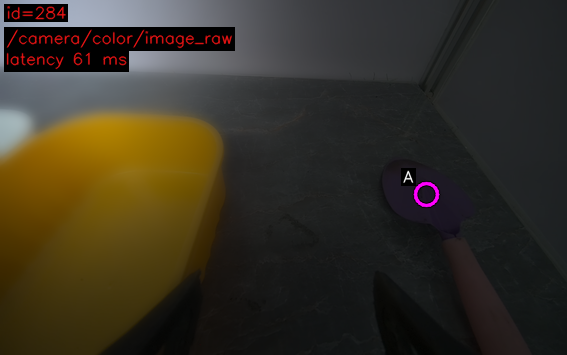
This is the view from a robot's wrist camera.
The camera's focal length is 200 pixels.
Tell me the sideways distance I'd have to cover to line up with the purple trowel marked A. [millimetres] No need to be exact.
Right 134mm
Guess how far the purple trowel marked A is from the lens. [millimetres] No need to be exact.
Approximately 188mm
